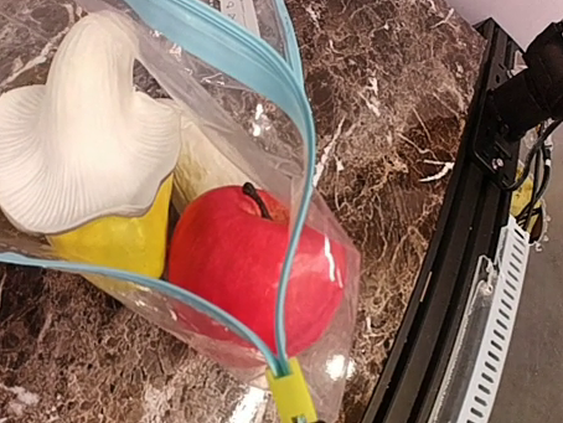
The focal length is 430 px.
- what is distance between the surface at [316, 11] and the surface at [94, 42]
Answer in cm. Round it. Use a full sentence.
- The distance from the surface at [316, 11] to the surface at [94, 42] is 30 cm.
- Which has the lower depth value, the surface at [330, 81] or the surface at [94, 42]? Use a full sentence.
- Checking the surface at [330, 81] against the surface at [94, 42], the one with less depth is the surface at [94, 42].
- Checking: how far is the surface at [112, 356] from my camera right now (cm)? Round it. Use a full sentence.
- The camera's distance to the surface at [112, 356] comes out to 22 cm.
- Is the distance from the camera to the surface at [315, 382] greater than the distance to the surface at [450, 282]?
- no
- Range to the surface at [316, 11] (cm)? Round it. Use a full sentence.
- As far as I can tell, the surface at [316, 11] is 38 cm from the camera.
- The surface at [445, 290] — depth (cm)? Round it. Use a full sentence.
- The camera's distance to the surface at [445, 290] comes out to 33 cm.
